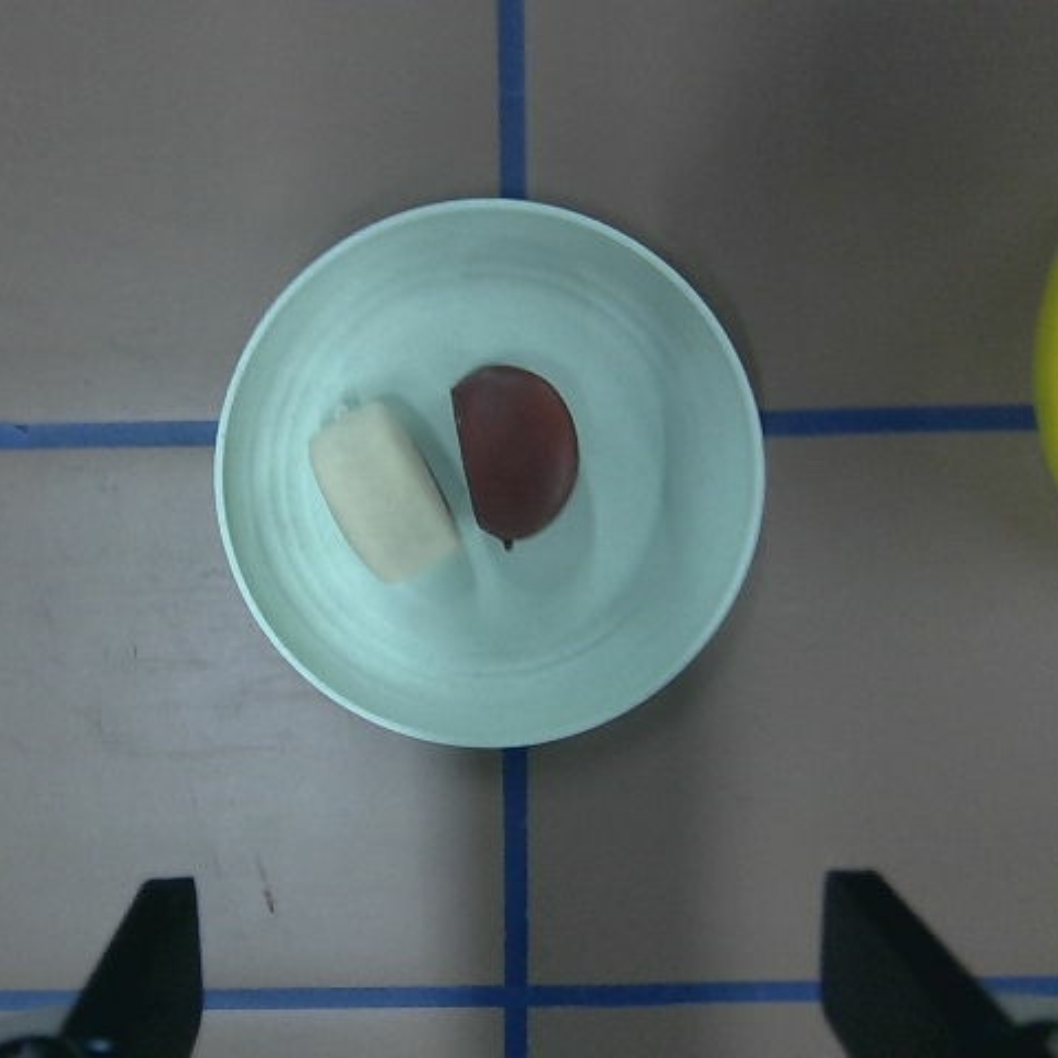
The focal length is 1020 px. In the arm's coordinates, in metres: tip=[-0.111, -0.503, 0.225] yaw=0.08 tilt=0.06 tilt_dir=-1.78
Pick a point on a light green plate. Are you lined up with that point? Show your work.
Light green plate: at (523, 644)
Spot straight below the gripper: (468, 585)
Offset right in the image: about 0.021 m
Offset up in the image: about -0.024 m
Image right, in the arm's axes = (cos(yaw), sin(yaw)) = (cos(0.08), sin(0.08)) = (0.997, 0.080)
Image up, in the arm's axes = (-sin(yaw), cos(yaw)) = (-0.080, 0.997)
Move = offset right * image right + offset up * image up = 0.021 * (0.997, 0.080) + (-0.024) * (-0.080, 0.997) = (0.023, -0.022) m
Target = tip + move = (-0.111, -0.503) + (0.023, -0.022) = (-0.088, -0.525) m
Length of the move = sqrt(0.023^2 + (-0.022)^2) = 0.032 m
Lined up (within 0.02 m)? 0.032 >= 0.02, so no
